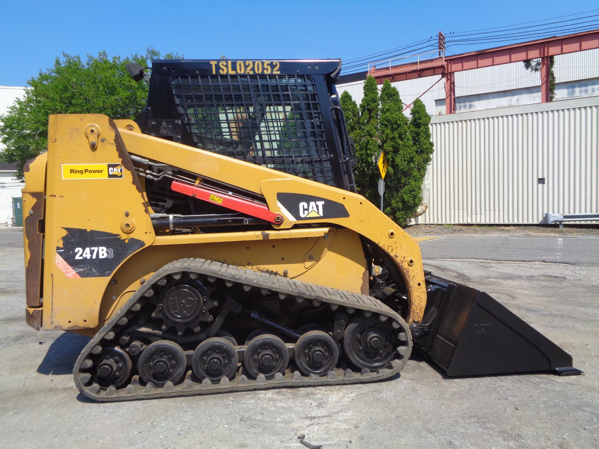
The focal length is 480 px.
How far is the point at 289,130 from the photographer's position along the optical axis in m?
4.19

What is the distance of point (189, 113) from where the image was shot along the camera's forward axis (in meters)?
4.01

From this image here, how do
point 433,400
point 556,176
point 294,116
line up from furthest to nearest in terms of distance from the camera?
point 556,176 → point 294,116 → point 433,400

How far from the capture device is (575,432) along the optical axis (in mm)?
3025

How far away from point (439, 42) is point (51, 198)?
29212 millimetres

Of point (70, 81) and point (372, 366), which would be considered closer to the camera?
point (372, 366)

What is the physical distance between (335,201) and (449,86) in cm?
2141

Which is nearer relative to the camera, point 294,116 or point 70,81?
point 294,116

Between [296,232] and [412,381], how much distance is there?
5.10 feet

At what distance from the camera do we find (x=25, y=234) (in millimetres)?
3727

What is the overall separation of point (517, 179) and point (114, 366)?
1676 cm

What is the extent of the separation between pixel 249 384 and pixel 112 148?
6.91ft

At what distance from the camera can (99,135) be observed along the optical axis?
3682 millimetres

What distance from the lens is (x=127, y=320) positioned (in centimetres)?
353

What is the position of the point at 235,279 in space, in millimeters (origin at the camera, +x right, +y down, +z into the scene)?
(-476, 409, 3516)

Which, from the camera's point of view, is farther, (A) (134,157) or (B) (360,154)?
(B) (360,154)

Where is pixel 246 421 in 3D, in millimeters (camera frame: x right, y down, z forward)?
(-356, 1335, 3219)

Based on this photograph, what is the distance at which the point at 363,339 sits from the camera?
3863 mm

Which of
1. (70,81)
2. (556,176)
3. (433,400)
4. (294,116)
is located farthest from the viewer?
(70,81)

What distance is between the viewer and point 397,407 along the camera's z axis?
11.2 feet

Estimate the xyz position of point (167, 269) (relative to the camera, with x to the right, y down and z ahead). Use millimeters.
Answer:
(-970, 333, 3494)

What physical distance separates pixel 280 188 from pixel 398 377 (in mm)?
1864

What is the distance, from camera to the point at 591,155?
16.1m
